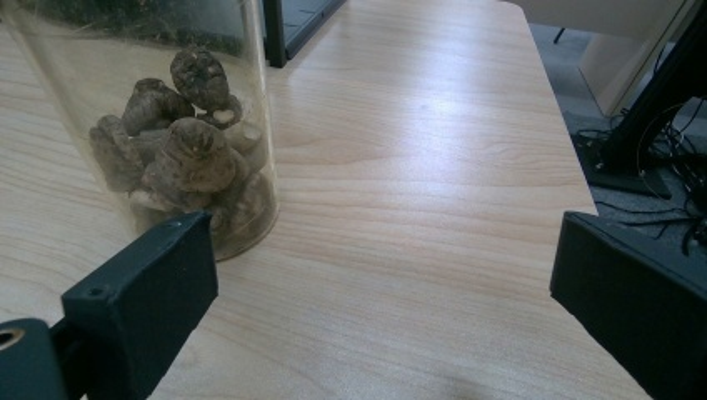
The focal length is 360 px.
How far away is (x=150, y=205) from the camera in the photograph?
12.2cm

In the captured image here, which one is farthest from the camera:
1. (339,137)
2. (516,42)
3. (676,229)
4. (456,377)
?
(676,229)

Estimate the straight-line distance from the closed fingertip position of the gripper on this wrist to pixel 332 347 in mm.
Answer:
48

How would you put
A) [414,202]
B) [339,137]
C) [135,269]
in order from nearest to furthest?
[135,269] < [414,202] < [339,137]

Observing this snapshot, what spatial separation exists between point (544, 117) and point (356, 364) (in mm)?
208

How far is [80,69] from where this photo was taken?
9.0cm

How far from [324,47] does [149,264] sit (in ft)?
0.909

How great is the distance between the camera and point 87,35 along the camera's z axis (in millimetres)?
85

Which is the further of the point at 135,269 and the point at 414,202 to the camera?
the point at 414,202

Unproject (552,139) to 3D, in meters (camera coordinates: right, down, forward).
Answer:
(0.124, -0.038, 0.224)

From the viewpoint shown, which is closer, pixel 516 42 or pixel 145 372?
pixel 145 372

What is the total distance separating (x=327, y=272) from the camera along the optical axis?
0.477 ft

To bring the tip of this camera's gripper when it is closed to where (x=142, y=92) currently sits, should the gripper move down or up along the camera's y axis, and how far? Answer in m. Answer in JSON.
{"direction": "up", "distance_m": 0.035}

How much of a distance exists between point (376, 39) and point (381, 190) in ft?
0.649

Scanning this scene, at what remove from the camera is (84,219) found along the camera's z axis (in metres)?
0.157

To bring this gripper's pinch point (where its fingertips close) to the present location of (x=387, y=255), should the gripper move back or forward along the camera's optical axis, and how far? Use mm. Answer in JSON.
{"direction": "forward", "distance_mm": 41}

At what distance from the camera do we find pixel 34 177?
0.173 m

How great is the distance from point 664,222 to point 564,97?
770 millimetres

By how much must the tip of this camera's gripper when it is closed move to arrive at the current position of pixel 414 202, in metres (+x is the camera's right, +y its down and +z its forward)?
(0.021, -0.005, 0.064)

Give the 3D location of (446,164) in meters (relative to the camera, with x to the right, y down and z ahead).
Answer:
(0.051, -0.020, 0.200)

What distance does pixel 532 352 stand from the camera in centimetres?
12.7

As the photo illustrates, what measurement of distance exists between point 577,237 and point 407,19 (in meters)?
0.340

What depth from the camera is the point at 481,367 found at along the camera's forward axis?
0.401ft

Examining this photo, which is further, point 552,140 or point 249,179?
point 552,140

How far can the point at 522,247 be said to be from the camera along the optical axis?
0.161 m

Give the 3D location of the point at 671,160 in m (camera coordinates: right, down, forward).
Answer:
(1.128, -0.138, 1.274)

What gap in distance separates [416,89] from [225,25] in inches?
7.16
